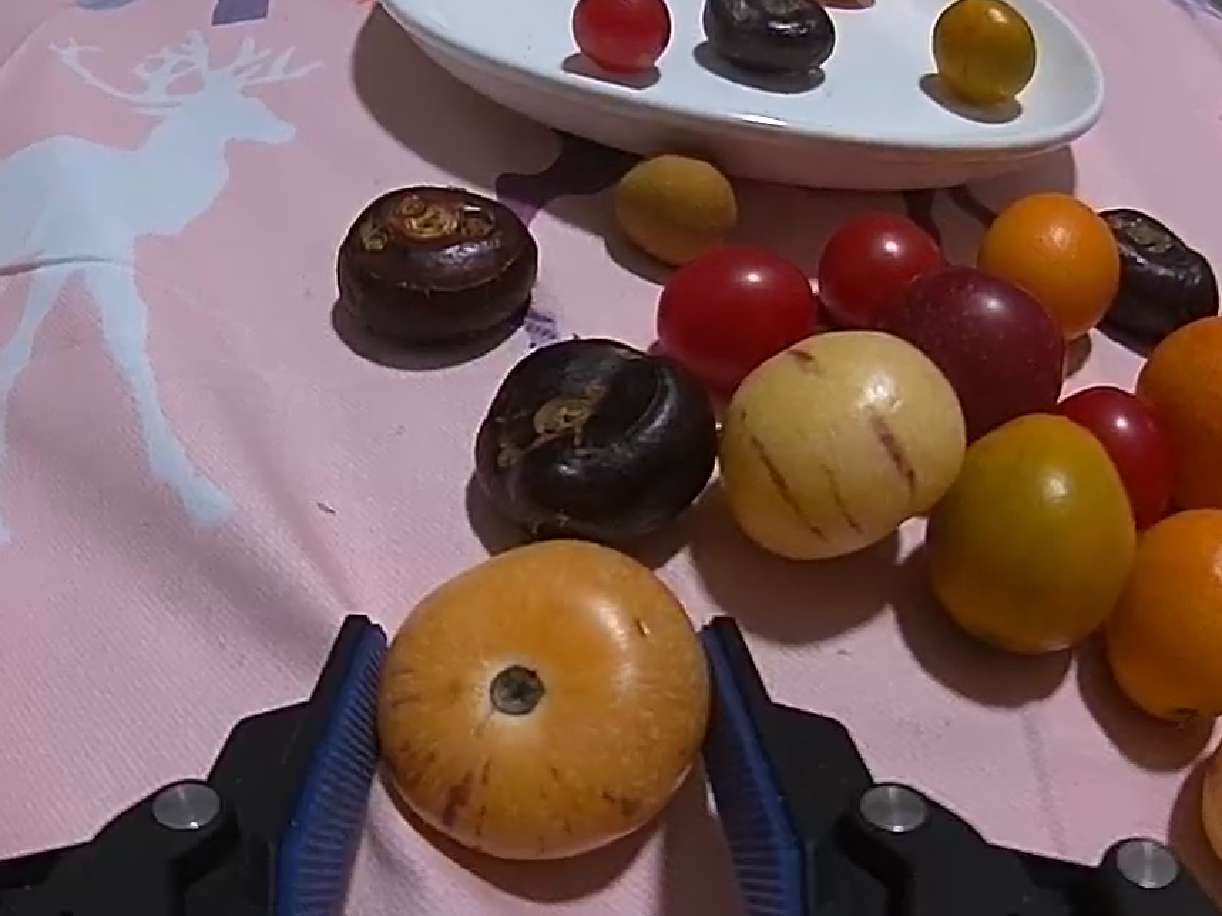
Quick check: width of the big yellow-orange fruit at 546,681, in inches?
1.7

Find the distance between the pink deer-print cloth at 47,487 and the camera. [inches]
5.6

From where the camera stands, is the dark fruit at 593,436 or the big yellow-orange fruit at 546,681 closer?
big yellow-orange fruit

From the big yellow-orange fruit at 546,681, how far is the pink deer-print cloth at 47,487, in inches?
4.0

